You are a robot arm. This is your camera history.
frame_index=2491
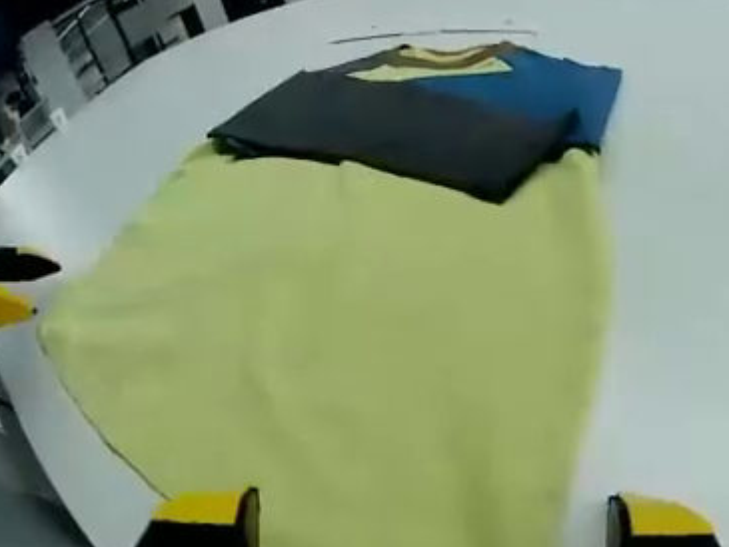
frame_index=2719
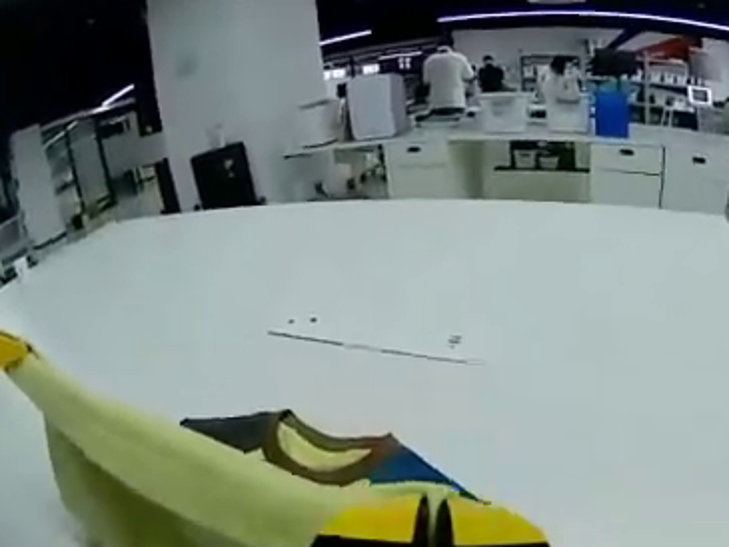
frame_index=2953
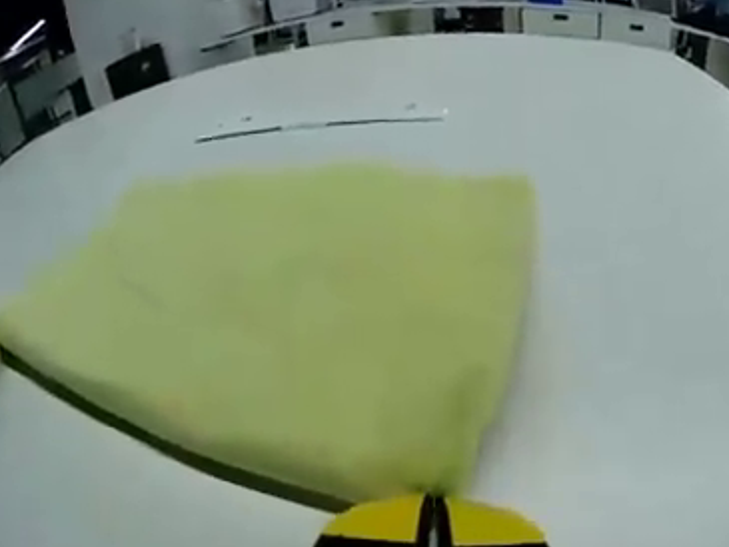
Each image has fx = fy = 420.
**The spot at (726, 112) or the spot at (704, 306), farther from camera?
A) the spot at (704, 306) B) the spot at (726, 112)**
B)

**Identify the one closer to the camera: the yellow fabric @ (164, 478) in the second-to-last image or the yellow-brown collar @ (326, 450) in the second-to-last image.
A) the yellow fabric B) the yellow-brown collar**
A)

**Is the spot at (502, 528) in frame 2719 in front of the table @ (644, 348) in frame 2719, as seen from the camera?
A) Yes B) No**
A)

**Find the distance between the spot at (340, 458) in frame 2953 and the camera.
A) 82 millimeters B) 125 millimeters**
B)

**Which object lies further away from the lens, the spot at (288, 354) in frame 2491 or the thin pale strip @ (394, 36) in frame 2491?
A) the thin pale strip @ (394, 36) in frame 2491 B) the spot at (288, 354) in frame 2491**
A)

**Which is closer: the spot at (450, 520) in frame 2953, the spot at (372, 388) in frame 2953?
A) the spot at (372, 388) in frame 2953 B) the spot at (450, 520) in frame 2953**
B)

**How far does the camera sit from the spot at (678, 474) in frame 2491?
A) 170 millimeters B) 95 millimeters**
B)

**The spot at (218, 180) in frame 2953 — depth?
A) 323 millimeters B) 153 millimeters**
A)

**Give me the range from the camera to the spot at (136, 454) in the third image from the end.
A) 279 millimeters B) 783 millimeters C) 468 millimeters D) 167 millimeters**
D)

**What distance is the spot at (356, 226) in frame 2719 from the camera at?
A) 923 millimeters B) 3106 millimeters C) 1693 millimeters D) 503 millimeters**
A)

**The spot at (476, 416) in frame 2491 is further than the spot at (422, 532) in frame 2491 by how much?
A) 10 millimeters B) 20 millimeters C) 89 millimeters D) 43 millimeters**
B)

